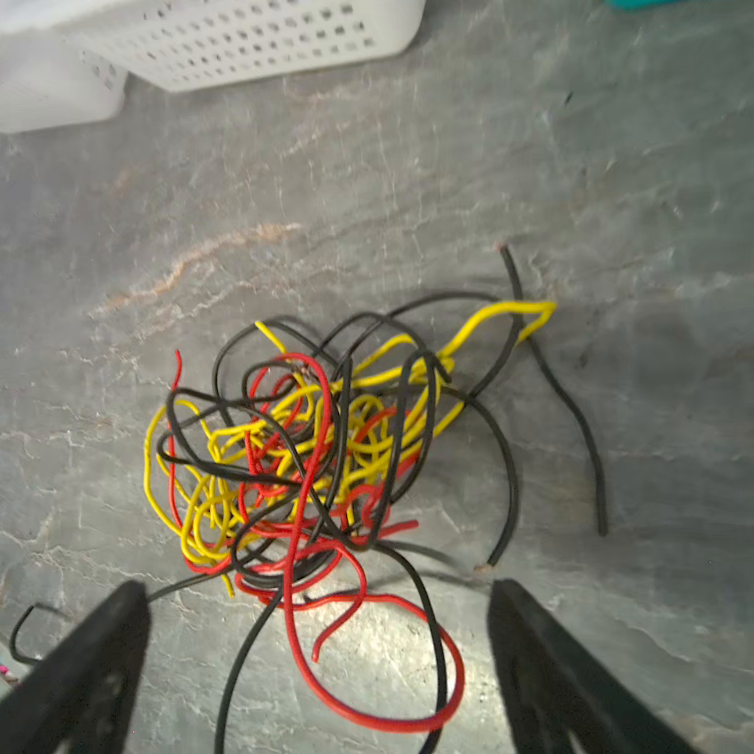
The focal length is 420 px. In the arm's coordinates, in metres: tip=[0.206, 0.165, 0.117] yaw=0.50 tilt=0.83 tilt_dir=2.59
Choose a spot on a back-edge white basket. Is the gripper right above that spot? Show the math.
Back-edge white basket: at (7, 82)
Going straight down, the gripper lands at: (430, 535)
Offset right in the image ≈ -0.262 m
Offset up in the image ≈ 0.281 m
Image right, in the arm's axes = (cos(yaw), sin(yaw)) = (cos(0.50), sin(0.50)) = (0.878, 0.479)
Image up, in the arm's axes = (-sin(yaw), cos(yaw)) = (-0.479, 0.878)
Move = offset right × image right + offset up × image up = -0.262 × (0.878, 0.479) + 0.281 × (-0.479, 0.878) = (-0.365, 0.121) m
New position = tip + move = (0.206, 0.165) + (-0.365, 0.121) = (-0.159, 0.286) m
Length of the move = √((-0.365)² + 0.121²) = 0.385 m
Lined up (within 0.02 m)? 0.385 ≥ 0.02, so no
